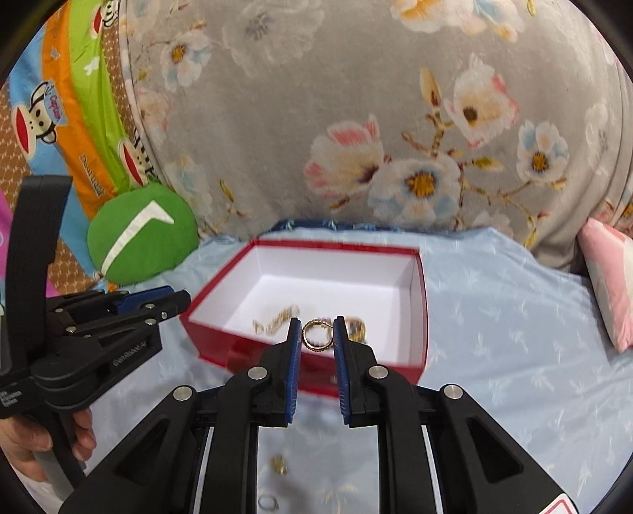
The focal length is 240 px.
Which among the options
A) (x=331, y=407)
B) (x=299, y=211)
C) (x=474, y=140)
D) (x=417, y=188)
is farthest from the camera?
(x=299, y=211)

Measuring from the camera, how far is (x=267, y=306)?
450mm

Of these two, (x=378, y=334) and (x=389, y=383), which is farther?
(x=378, y=334)

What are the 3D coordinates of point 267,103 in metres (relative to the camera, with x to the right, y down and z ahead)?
(-0.104, -0.334, 0.419)

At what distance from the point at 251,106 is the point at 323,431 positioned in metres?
0.58

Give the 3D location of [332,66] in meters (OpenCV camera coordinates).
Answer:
(0.027, -0.369, 0.344)

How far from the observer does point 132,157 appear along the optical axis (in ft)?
1.76

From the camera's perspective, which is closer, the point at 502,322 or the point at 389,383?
the point at 389,383

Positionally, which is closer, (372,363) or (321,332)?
(372,363)

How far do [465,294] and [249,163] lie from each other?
550mm

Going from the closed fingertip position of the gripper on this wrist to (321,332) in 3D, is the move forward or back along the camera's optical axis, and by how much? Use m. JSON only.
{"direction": "forward", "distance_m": 0.252}

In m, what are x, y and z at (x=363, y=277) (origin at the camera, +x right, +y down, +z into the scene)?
(0.087, 0.023, 0.467)

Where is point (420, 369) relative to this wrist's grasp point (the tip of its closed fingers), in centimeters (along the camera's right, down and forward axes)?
(10.1, 6.7, 8.6)

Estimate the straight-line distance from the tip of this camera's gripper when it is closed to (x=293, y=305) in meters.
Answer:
0.32

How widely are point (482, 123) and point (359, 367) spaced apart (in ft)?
1.72

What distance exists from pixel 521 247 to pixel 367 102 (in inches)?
19.11

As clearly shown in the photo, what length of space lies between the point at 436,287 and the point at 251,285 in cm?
37.5

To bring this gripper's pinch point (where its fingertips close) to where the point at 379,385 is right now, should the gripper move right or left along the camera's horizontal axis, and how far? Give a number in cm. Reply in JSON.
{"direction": "right", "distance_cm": 1.8}

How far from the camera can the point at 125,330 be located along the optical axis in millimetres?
97

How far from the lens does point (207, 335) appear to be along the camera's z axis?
0.979 feet

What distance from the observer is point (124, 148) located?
497mm

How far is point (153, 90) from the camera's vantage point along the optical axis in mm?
409

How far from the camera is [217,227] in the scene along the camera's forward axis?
27.15 inches

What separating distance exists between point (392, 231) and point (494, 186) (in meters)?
0.27

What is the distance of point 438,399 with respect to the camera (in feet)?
0.20

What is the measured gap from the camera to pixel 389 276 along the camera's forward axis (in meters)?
0.45

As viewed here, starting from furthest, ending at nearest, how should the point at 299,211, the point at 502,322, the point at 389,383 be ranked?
the point at 299,211
the point at 502,322
the point at 389,383
